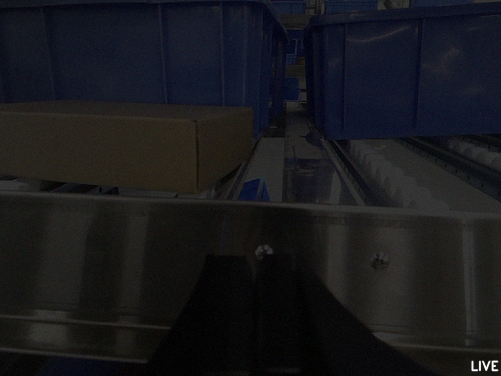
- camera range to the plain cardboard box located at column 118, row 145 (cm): 28.8
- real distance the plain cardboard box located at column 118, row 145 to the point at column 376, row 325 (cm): 20.9
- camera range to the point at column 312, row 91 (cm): 70.6
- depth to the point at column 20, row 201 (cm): 20.3
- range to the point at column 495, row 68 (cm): 51.1
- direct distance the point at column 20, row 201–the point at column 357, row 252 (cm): 17.6
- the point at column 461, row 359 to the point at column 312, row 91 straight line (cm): 56.6
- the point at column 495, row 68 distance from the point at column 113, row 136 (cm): 49.2
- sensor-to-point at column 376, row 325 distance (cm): 20.0
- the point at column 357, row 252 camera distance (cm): 19.9
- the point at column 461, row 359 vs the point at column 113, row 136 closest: point at column 461, row 359
